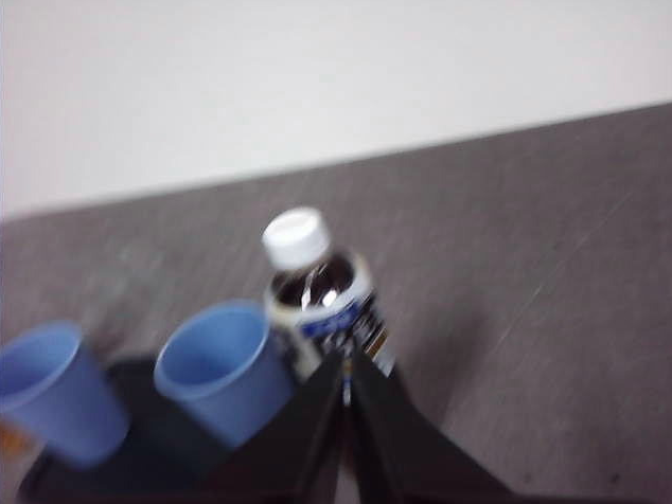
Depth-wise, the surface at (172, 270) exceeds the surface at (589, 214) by 14.7 cm.
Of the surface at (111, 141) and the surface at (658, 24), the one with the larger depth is the surface at (111, 141).
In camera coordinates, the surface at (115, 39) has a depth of 72.4 cm.
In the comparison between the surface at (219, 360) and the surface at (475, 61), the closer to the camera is the surface at (219, 360).
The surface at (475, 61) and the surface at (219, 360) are 52.3 cm apart.
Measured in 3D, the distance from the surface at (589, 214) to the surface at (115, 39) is 69.7 cm.
